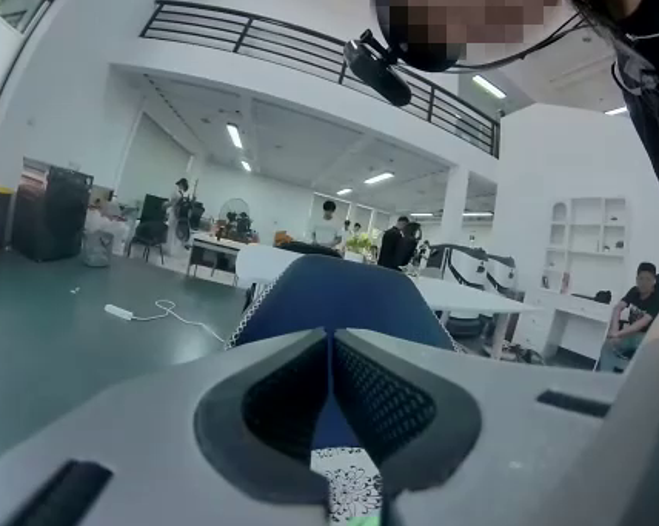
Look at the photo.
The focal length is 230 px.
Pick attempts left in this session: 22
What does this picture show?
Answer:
A gripper's dark jaws point at a blue padded object in a large white-walled workspace with tables, chairs and several people.
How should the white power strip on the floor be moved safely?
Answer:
Unplug it first, keep it dry
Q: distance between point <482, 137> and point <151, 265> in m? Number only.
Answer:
5.67
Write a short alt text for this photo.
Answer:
Gripper view of a busy indoor workspace beneath a railed balcony.
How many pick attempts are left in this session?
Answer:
22 pick attempts
